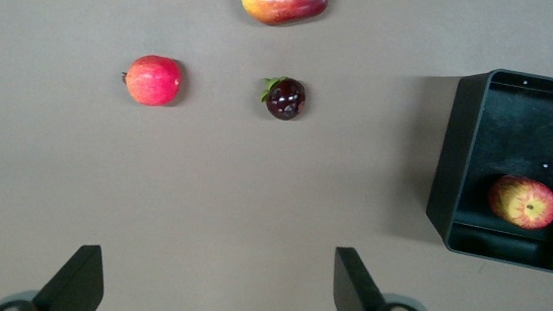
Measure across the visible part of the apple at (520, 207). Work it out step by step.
Physical size ≈ 6.7 cm
Endpoints: (514, 225), (531, 180)
Size in pixels = sqrt((531 - 514)^2 + (225 - 180)^2) = 48 px
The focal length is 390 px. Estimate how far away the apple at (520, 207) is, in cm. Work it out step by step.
Depth = focal length * physical size / size in pixels = 390 * 6.7 / 48 = 54.4 cm
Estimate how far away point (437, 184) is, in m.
0.582
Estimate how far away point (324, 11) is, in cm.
58.9
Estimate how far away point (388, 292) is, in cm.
63.1
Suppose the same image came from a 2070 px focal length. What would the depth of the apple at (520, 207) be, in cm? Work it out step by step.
Depth = focal length * physical size / size in pixels = 2070 * 6.7 / 48 = 288.9 cm
